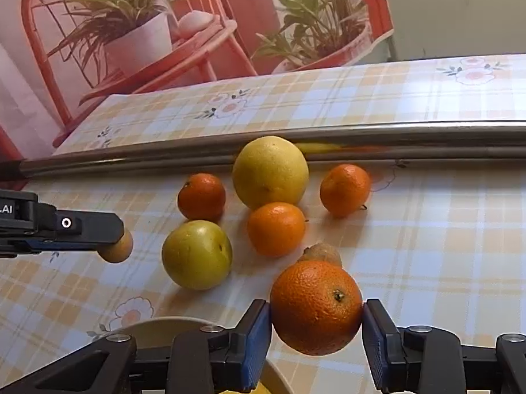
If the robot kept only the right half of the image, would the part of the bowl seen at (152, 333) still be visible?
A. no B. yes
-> A
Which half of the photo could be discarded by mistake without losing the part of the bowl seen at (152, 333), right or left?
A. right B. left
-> A
